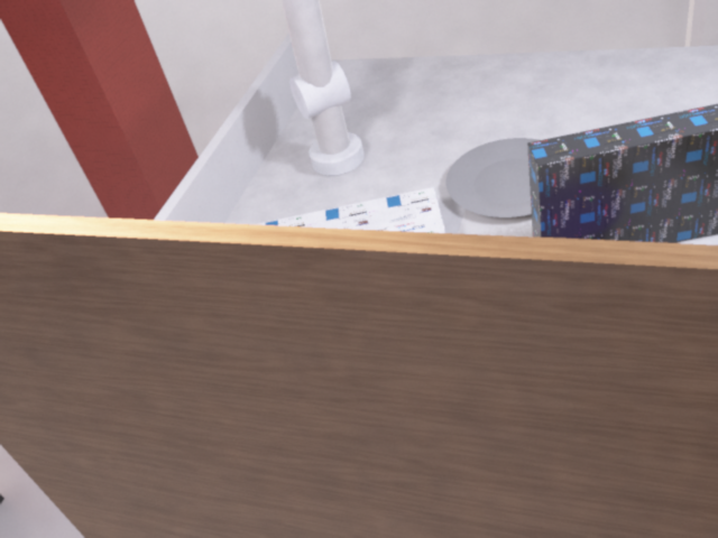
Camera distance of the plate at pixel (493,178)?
126.3 centimetres
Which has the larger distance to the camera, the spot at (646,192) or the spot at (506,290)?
the spot at (646,192)
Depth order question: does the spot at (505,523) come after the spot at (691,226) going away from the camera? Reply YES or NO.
NO
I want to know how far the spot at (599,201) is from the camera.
101.6 centimetres
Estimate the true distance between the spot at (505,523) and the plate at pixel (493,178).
70.1 centimetres
